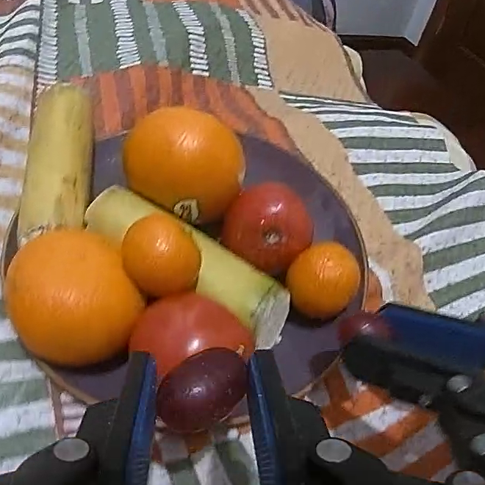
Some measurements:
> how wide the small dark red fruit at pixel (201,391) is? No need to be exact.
It's about 2 centimeters across.
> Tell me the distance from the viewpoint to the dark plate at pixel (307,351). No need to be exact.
It's roughly 21 centimeters from the lens.
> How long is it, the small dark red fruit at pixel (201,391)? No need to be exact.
About 3 centimeters.
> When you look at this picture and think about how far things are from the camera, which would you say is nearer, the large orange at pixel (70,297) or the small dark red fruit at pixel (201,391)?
The small dark red fruit, it seems.
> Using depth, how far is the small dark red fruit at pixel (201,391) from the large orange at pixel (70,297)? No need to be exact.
I'd say 8 centimeters.
